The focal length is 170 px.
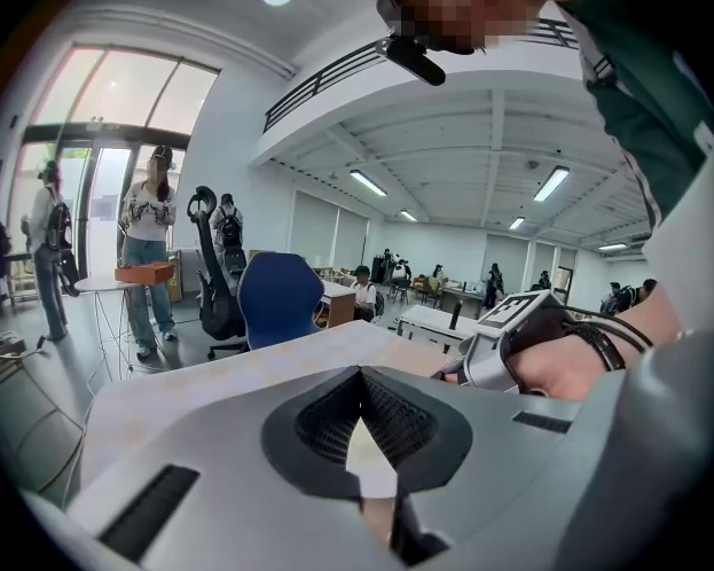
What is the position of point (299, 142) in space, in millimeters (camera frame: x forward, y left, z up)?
(2248, 927, 2309)

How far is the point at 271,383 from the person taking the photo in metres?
0.234

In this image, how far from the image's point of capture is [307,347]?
35.2 centimetres

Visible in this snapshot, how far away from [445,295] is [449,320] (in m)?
2.343

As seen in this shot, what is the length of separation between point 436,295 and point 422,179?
8.708 feet

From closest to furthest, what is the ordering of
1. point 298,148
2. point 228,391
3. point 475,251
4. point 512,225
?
point 228,391, point 298,148, point 512,225, point 475,251

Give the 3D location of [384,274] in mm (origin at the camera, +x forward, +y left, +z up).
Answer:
(5350, -860, 340)

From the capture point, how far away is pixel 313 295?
92.4cm

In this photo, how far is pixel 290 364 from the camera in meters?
0.291

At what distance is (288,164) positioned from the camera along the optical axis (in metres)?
3.026

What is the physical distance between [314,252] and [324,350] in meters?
4.303

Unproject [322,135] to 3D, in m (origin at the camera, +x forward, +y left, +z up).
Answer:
(2.057, 0.508, 2.214)

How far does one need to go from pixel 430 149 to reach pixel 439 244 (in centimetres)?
313.6

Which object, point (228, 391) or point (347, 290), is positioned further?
point (347, 290)

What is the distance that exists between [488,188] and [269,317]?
3.682m

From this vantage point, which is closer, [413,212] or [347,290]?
[347,290]

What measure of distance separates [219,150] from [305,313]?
3.471 m

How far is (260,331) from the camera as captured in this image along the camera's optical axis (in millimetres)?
797

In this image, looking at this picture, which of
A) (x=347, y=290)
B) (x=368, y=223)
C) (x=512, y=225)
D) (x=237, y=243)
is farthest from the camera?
(x=368, y=223)

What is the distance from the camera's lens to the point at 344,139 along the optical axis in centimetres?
190.6

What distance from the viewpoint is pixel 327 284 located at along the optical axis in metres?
1.883

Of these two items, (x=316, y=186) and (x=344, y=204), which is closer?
(x=316, y=186)

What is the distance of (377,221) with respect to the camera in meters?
5.163
